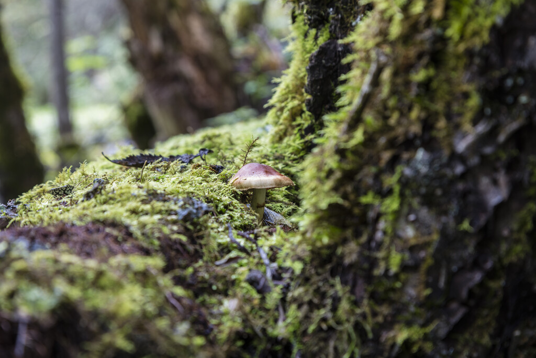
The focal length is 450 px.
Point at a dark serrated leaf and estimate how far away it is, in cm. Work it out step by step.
Location: (154, 158)
Endpoints: (105, 158), (211, 151)
Apparent size = sqrt((211 - 105)^2 + (158 - 151)^2) = 106 px
Actual size: about 8.5 cm
Distance from the camera = focal length * actual size / apparent size = 450 * 8.5 / 106 = 36.1 cm
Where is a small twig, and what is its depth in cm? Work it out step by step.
Location: (365, 90)
Endpoints: (345, 133), (382, 53)
Apparent size = sqrt((382 - 345)^2 + (133 - 53)^2) = 88 px
Actual size: about 4.3 cm
Distance from the camera = focal length * actual size / apparent size = 450 * 4.3 / 88 = 22.0 cm
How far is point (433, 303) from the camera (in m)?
0.22
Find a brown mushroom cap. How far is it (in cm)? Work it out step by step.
Location: (259, 177)
Endpoints: (231, 177), (291, 180)
Apparent size = sqrt((291 - 231)^2 + (180 - 177)^2) = 60 px
Actual size: about 3.9 cm
Distance from the camera = focal length * actual size / apparent size = 450 * 3.9 / 60 = 29.2 cm
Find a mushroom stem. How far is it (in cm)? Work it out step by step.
Location: (259, 203)
Endpoints: (259, 188), (259, 223)
Apparent size = 223 - 188 = 35 px
Actual size: about 2.4 cm
Distance from the camera = focal length * actual size / apparent size = 450 * 2.4 / 35 = 30.9 cm
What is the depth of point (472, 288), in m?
0.22
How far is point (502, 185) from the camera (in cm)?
21.1
